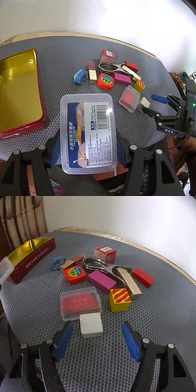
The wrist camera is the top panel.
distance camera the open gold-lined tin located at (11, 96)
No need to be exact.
Its depth is about 7 inches.
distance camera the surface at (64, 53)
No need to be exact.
Its depth is about 12 inches.
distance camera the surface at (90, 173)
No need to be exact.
Its depth is about 3 inches.
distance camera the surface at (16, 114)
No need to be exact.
Its depth is about 6 inches.
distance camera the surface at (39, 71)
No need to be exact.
Its depth is about 9 inches.
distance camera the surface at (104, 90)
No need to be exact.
Its depth is about 11 inches.
